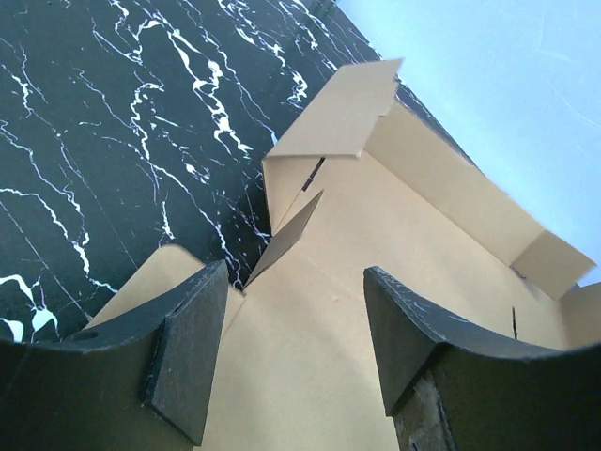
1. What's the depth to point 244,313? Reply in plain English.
The image puts point 244,313 at a depth of 8.7 inches.
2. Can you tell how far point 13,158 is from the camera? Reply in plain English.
The camera sees point 13,158 at a depth of 7.8 inches.
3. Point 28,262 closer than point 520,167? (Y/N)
Y
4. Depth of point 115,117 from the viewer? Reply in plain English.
The camera sees point 115,117 at a depth of 9.7 inches.
